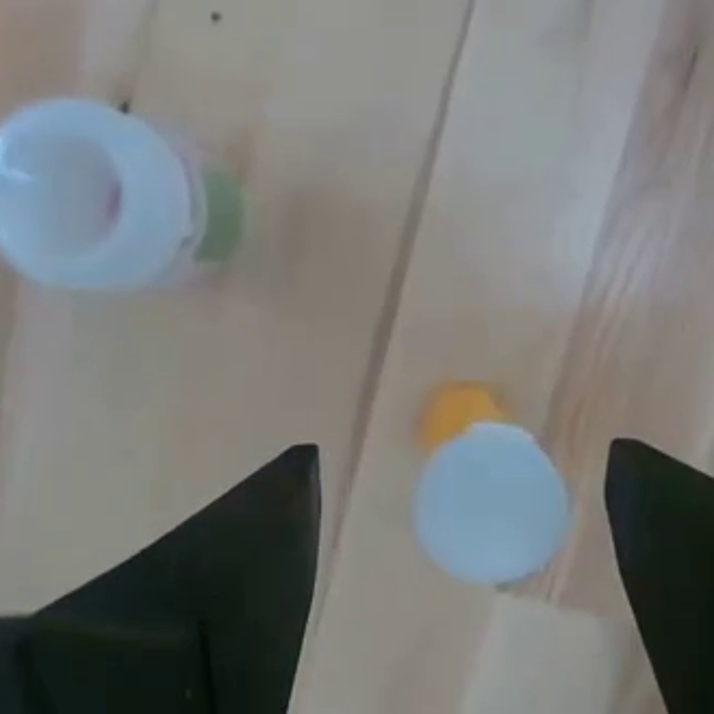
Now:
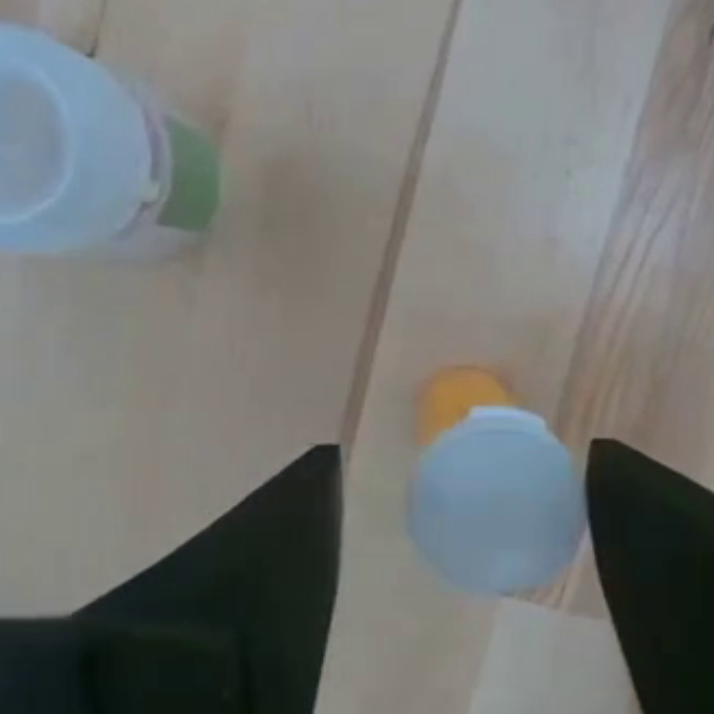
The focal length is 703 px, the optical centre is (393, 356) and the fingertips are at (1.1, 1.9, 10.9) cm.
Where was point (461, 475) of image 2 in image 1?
[459, 482]
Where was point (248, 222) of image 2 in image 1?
[268, 250]
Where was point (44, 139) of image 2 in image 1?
[106, 195]
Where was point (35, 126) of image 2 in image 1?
[99, 184]
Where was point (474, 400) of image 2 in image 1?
[470, 415]
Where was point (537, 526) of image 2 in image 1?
[526, 526]
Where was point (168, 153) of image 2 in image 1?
[203, 196]
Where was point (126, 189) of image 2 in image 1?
[171, 234]
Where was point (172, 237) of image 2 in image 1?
[203, 267]
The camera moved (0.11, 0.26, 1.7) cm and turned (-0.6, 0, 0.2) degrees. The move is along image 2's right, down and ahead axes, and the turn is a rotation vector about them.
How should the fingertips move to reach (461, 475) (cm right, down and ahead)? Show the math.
In image 1: (459, 482)
Lens distortion: small
Without the rotation = (459, 482) rotated by (0.6, 0, -0.2) degrees = (459, 474)
Shift in x = 459 - 461 = -2 px, too small to triangulate
Depth ≈ 9.9 cm
Right of the camera = (x - centre x) · depth / focal length = (461 - 393) · 9.9 / 703 = 1.0 cm
Down from the camera = (y - centre y) · depth / focal length = (475 - 356) · 9.9 / 703 = 1.7 cm
Offset = (right, down, depth) - fingertips = (1.0, 1.7, 9.9) - (1.1, 1.9, 10.9) = (-0.1, -0.2, -1.0) cm
Is that point where the fingertips would close? yes
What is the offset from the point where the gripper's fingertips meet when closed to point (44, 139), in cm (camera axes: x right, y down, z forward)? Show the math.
In image 1: (106, 195)
Lens distortion: small
Without the rotation = (106, 195) rotated by (0.6, 0, -0.2) degrees = (105, 188)
Shift in x = 105 - 44 = 61 px
Pixels from centre = 105 - 393 = -288 px
Depth = (focal length · move right - pixels from centre · move ahead) / shift = (703 · 0.11 - (-288) · 1.7) / 61 = (77.33 - (-489.6)) / 61 = 566.93 / 61 = 9.3 cm
Right of the camera = (x - centre x) · depth / focal length = (44 - 393) · 9.3 / 703 = -4.6 cm
Down from the camera = (y - centre y) · depth / focal length = (139 - 356) · 9.3 / 703 = -2.9 cm
Offset = (right, down, depth) - fingertips = (-4.6, -2.9, 9.3) - (1.1, 1.9, 10.9) = (-5.7, -4.8, -1.6) cm
Is that point where the fingertips would close? no
